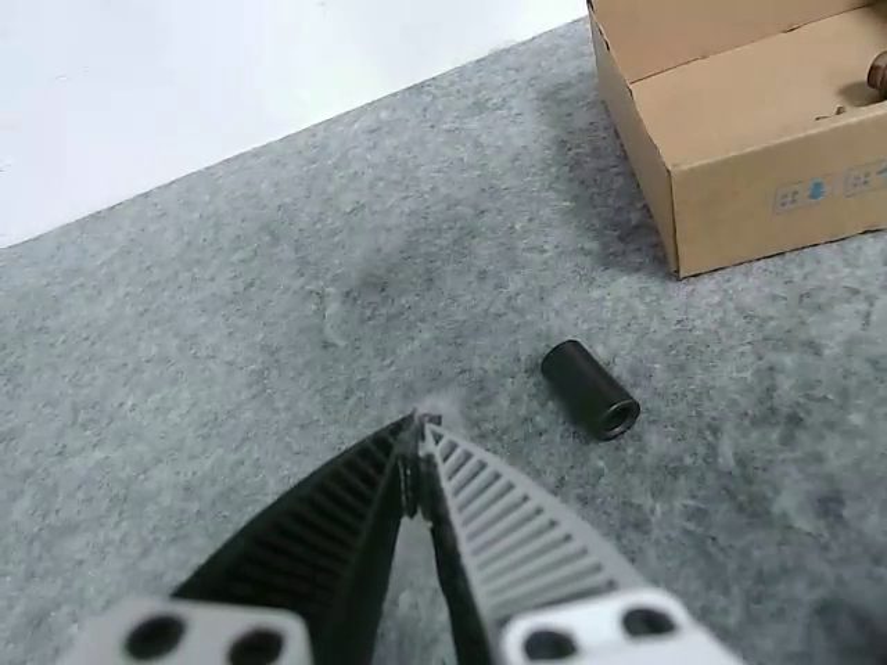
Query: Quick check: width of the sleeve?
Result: Roughly 1.9 cm.
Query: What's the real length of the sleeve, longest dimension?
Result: Roughly 3.7 cm.
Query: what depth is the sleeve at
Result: Roughly 20.3 cm.
